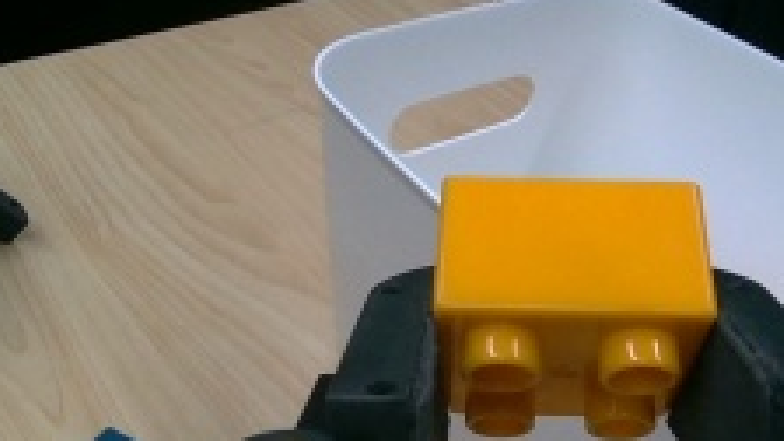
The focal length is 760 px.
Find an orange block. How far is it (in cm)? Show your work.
Location: (575, 295)
Opposite edges: (434, 305), (714, 312)
Apparent size = sqrt((714 - 434)^2 + (312 - 305)^2) = 280 px
Physical size ≈ 3.2 cm
Depth = focal length * physical size / apparent size = 760 * 3.2 / 280 = 8.7 cm
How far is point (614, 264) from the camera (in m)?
0.090
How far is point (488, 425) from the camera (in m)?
0.096
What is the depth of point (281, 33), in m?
0.598
